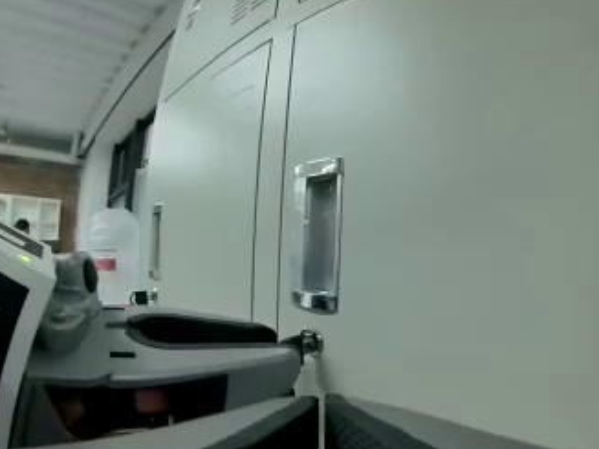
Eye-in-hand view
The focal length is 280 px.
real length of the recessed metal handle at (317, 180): 4.3 in.
